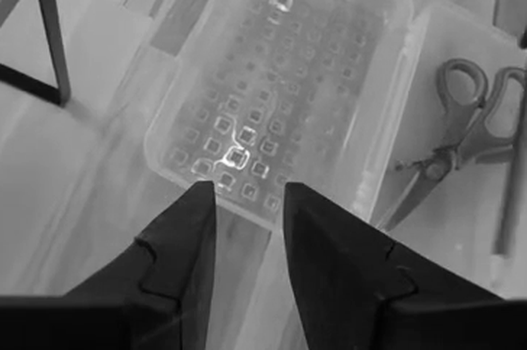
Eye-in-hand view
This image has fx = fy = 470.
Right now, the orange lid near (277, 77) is 249 mm from the gripper tips.
